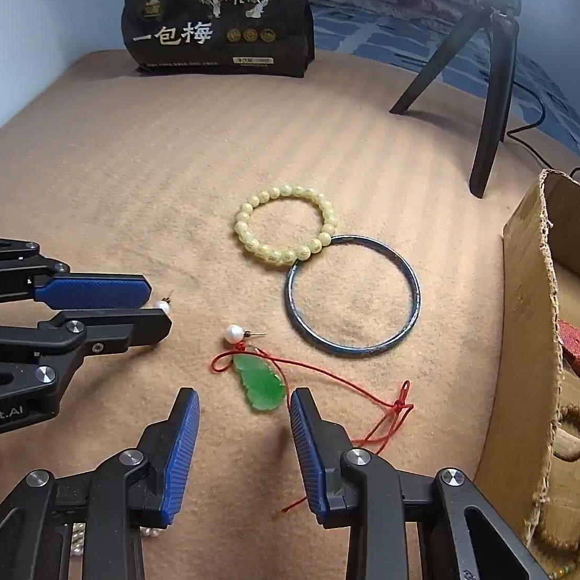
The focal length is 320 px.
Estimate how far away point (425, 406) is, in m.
0.127
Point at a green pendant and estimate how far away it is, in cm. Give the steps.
Position in the image: (264, 387)
Endpoints: (250, 355), (272, 410)
Size in the image = √((272 − 250)² + (410 − 355)²) = 59 px
Physical size ≈ 2.7 cm
Distance from the camera = focal length × physical size ÷ size in the image = 320 × 2.7 ÷ 59 = 14.6 cm
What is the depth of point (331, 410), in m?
0.132
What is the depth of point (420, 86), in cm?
20.5
